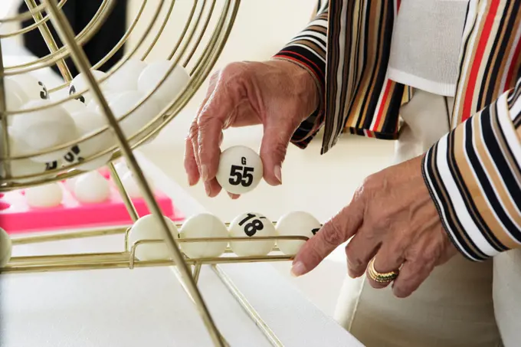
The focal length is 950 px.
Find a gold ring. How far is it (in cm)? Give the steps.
Pixel: (381, 275)
Edges: (368, 270), (395, 278)
Size in the image = √((395 − 368)² + (278 − 270)²) = 28 px
Real size ≈ 2.2 cm
Depth = focal length × real size / size in the image = 950 × 2.2 / 28 = 74.6 cm
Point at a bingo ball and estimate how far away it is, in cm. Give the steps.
Pixel: (45, 129)
Edges: (19, 114), (68, 142)
Size in the image = √((68 − 19)² + (142 − 114)²) = 56 px
Real size ≈ 3.2 cm
Depth = focal length × real size / size in the image = 950 × 3.2 / 56 = 54.3 cm
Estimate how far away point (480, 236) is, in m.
0.681
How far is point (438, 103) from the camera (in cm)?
88.1
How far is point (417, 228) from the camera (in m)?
0.712
